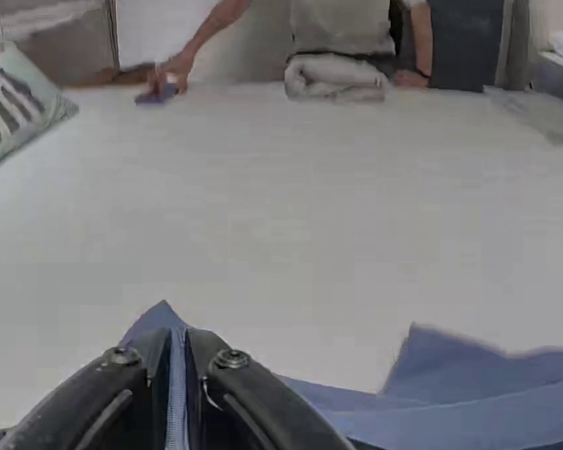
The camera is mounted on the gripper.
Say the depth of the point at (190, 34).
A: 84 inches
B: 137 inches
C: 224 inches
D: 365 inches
A
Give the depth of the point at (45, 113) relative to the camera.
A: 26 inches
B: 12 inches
A
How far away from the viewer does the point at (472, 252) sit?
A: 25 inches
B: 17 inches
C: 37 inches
B
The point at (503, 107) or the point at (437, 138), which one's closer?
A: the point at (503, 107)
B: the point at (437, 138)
B
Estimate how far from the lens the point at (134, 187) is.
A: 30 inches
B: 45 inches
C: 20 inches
C
